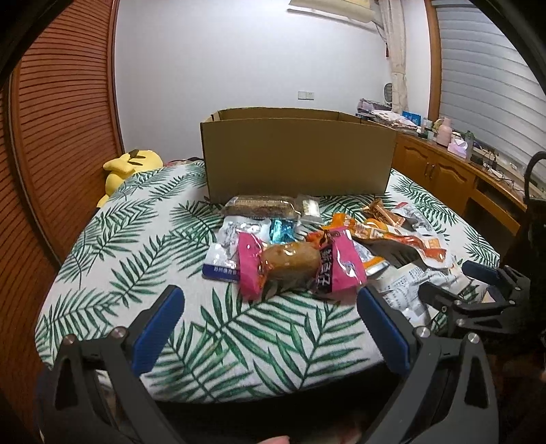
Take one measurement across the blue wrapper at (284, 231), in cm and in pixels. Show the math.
Physical span ≈ 2.6 cm
Opposite edges: (270, 231), (293, 232)
Span in pixels = √((293 - 270)² + (232 - 231)²) = 23 px
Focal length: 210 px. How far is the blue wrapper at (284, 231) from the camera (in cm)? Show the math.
Depth = focal length · physical span / span in pixels = 210 · 2.6 / 23 = 23.7 cm
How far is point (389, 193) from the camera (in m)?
0.353
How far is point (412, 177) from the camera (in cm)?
137.6
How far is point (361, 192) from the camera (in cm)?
33.6
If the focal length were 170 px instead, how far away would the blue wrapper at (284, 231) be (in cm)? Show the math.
Depth = focal length · physical span / span in pixels = 170 · 2.6 / 23 = 19.2 cm
